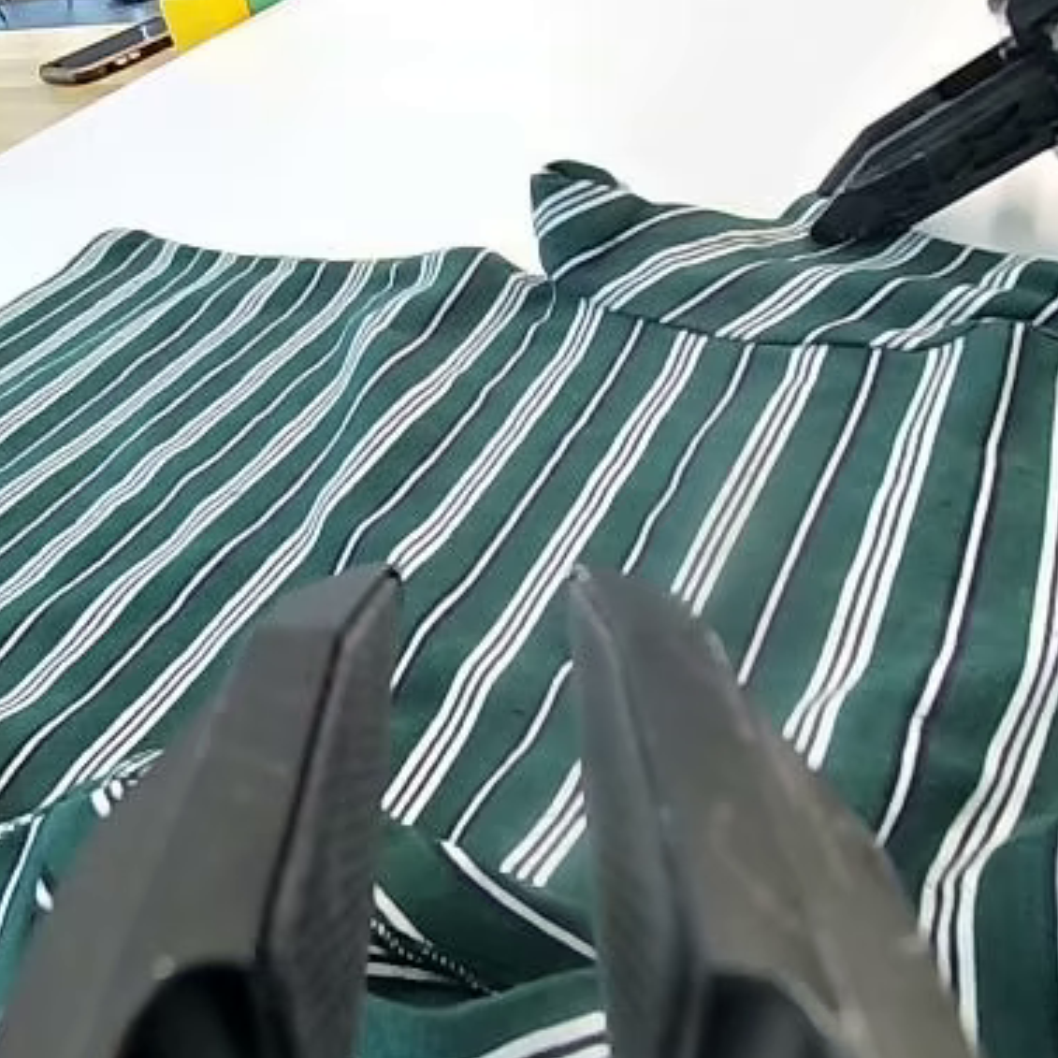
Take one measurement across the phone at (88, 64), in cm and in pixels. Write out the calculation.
Real span ≈ 11.6 cm
Endpoints: (46, 83), (167, 30)
Span in pixels = √((167 - 46)² + (83 - 30)²) = 132 px
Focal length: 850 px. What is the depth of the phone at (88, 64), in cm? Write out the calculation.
Depth = focal length · real span / span in pixels = 850 · 11.6 / 132 = 74.7 cm
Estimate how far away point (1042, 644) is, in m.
0.18
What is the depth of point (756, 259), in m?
0.30
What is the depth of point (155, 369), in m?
0.33
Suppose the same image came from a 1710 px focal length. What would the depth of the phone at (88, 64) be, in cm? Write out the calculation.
Depth = focal length · real span / span in pixels = 1710 · 11.6 / 132 = 150.3 cm
